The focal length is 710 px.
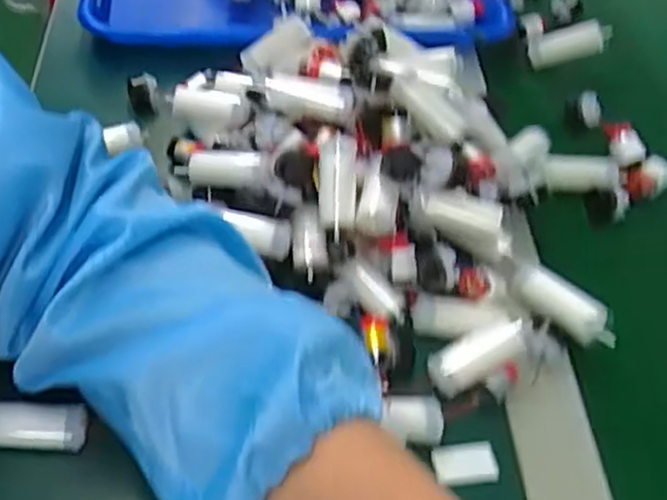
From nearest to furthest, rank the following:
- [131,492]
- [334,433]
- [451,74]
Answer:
[334,433] < [131,492] < [451,74]

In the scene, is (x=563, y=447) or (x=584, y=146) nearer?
(x=563, y=447)

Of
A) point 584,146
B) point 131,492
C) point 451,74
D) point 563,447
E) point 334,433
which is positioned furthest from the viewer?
point 584,146

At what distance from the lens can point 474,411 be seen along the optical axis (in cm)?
39.3

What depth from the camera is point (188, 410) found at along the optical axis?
0.277 meters

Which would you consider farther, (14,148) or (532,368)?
(532,368)

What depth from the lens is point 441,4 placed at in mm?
567

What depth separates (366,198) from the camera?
1.302ft

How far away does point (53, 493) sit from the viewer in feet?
1.108

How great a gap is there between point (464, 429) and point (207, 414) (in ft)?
0.534

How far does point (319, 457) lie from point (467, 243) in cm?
20.1

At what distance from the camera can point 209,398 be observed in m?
0.273

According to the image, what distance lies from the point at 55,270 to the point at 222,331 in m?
0.083

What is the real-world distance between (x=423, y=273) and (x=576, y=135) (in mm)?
212

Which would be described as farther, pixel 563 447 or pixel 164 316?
pixel 563 447

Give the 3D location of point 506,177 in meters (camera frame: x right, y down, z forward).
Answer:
(0.102, -0.045, 0.449)

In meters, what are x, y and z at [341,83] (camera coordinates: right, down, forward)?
(0.004, -0.099, 0.419)

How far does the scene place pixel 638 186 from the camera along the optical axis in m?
0.511

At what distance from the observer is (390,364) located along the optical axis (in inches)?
15.01

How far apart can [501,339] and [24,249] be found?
0.791ft

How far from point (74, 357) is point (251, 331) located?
0.085 meters

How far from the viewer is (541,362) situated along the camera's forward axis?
1.367 feet

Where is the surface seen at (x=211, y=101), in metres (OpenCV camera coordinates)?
(-0.079, -0.097, 0.451)
